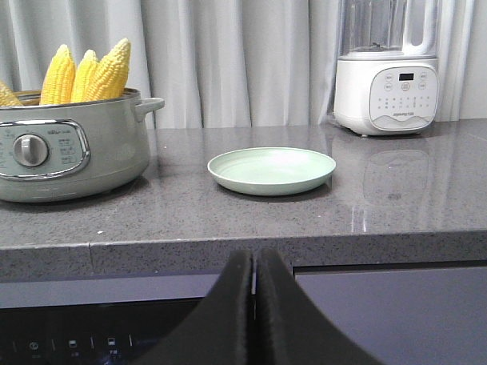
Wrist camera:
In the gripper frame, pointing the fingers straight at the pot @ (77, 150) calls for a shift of 22 centimeters left and 7 centimeters down.
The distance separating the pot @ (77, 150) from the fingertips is 45 centimeters.
